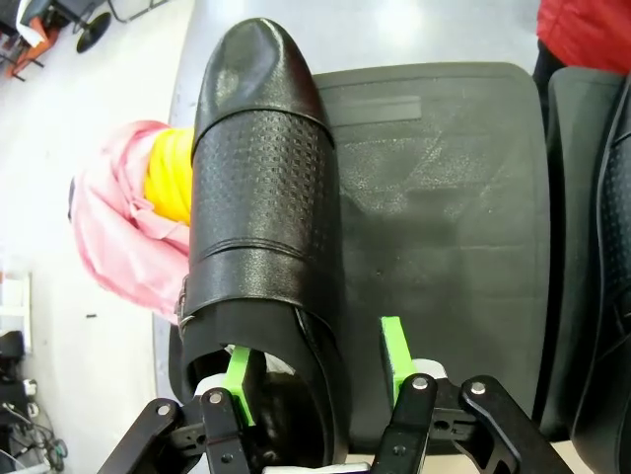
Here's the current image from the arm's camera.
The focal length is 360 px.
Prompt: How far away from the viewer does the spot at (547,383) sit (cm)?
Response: It's about 18.7 cm away.

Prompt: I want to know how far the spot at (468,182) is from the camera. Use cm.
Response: 18.9 cm, roughly.

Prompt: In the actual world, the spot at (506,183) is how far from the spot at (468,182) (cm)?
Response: About 2.3 cm, straight-line.

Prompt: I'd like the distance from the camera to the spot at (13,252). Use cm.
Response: 177.3 cm.

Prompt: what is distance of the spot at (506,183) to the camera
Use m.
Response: Its depth is about 0.183 m.

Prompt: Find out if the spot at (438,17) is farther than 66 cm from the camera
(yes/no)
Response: Yes

